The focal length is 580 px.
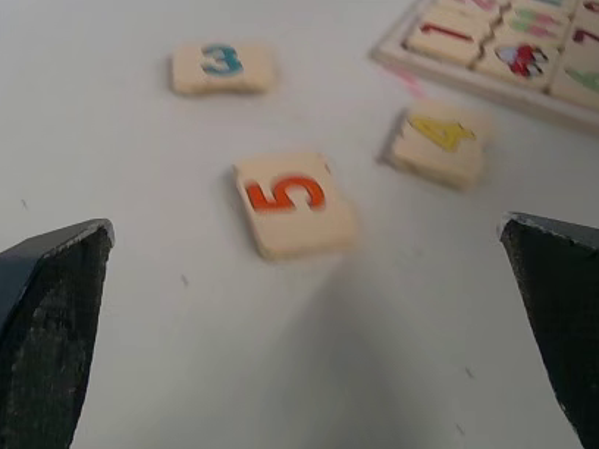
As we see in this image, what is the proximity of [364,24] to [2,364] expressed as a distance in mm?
222

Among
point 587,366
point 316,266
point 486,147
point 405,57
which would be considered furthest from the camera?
point 405,57

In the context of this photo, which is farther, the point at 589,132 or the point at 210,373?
the point at 589,132

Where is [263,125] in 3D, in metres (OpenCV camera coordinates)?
(-0.012, -0.033, 0.189)

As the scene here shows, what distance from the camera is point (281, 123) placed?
0.191 metres

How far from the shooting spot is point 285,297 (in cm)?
14.3

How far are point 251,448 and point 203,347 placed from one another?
25 millimetres

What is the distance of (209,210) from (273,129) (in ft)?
0.141

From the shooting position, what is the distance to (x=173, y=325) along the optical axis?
0.133 m

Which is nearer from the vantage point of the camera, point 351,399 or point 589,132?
point 351,399

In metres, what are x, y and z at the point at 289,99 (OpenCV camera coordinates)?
(-0.003, -0.044, 0.201)

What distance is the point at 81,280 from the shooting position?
8.6 cm

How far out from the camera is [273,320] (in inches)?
5.42

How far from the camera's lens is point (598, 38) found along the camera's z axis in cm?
25.0

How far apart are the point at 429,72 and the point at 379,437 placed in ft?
0.481

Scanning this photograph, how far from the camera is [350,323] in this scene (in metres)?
0.140

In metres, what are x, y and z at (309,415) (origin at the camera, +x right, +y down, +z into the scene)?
(0.002, 0.039, 0.123)

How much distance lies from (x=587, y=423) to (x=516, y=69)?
171 millimetres

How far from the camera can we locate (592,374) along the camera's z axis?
8.2 cm

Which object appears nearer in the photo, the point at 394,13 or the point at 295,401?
the point at 295,401

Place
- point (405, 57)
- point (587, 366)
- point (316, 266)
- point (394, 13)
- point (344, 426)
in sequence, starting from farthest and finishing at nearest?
point (394, 13)
point (405, 57)
point (316, 266)
point (344, 426)
point (587, 366)

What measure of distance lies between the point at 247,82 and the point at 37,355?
0.147 metres

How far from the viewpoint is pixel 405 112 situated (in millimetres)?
205
